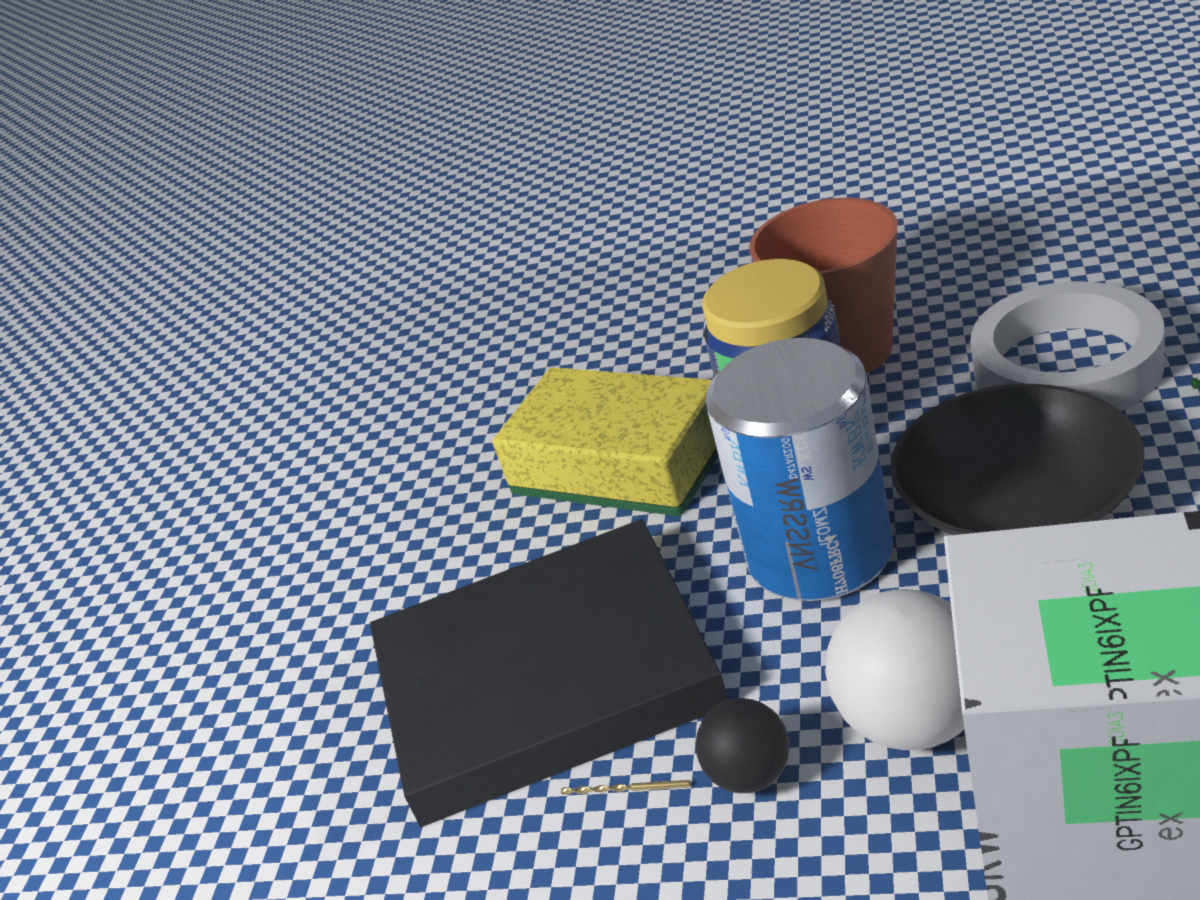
Input: Which one is closer to the lens, the cup at pixel x=837, y=245 or the ball at pixel x=897, y=670, in this image?
Output: ball
Input: How far apart are the spot at pixel x=783, y=365 and the ball at pixel x=897, y=670 in real space, point to point? I need it in inches. Leave out the unit.
Output: 6.3
Input: Compute the depth of the spot at pixel x=887, y=325 in camera coordinates. I need it in inches. Leave out the unit.
Output: 31.4
Input: How far from the camera would you say the sponge at pixel x=610, y=440 is? I need it in inches. Leave out the unit.
Output: 29.5
